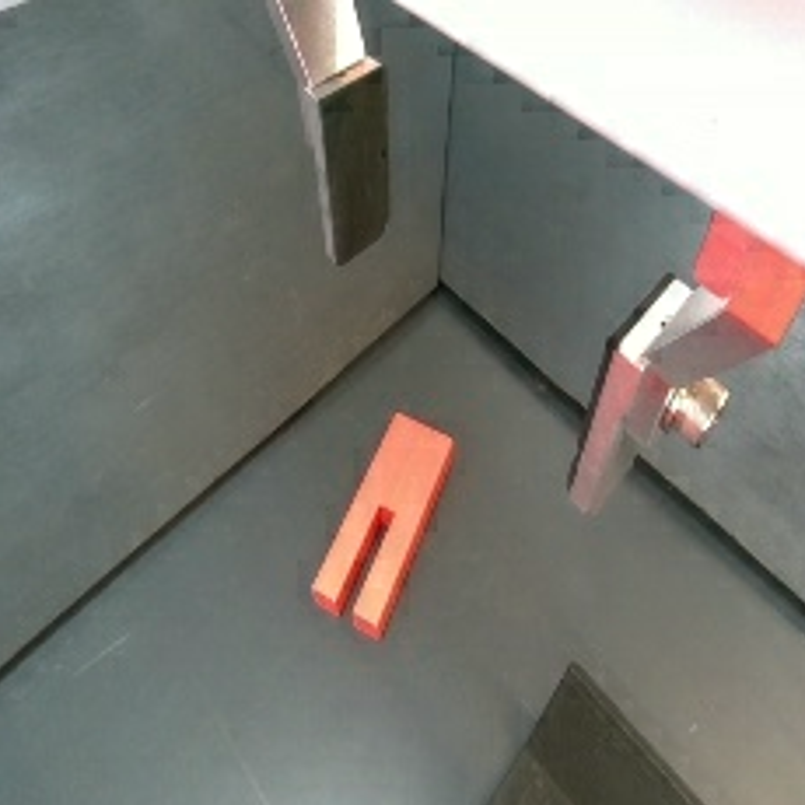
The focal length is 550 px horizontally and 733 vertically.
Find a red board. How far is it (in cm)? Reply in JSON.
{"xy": [404, 481], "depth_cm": 32.1}
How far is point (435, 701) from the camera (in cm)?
27.9
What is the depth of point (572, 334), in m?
0.356
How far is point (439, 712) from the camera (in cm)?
27.7
